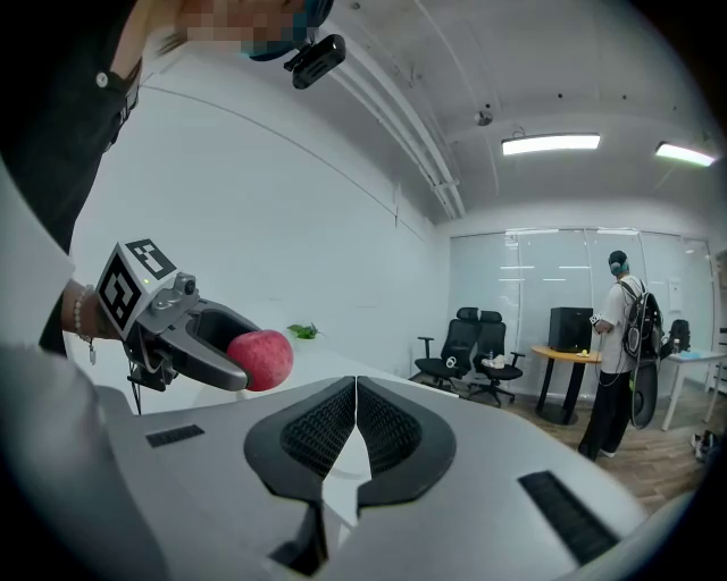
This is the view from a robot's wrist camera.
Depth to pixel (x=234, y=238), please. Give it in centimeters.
76 cm.
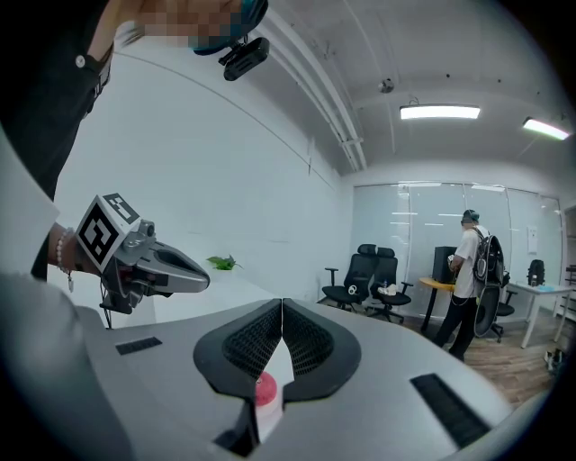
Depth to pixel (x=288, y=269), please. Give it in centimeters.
149 cm.
